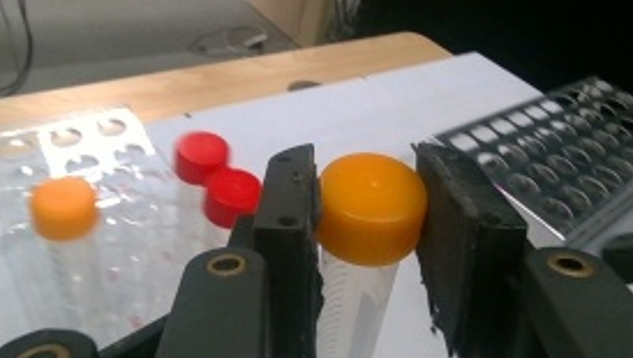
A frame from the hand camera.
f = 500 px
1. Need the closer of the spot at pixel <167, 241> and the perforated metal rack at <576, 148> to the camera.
the spot at pixel <167, 241>
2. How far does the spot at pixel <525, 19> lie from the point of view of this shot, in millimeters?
1159 mm
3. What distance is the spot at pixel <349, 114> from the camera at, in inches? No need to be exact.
18 in
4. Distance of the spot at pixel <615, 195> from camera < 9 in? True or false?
false
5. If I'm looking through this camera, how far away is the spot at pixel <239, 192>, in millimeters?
172 mm
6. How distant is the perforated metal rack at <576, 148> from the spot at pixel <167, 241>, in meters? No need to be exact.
0.28 m
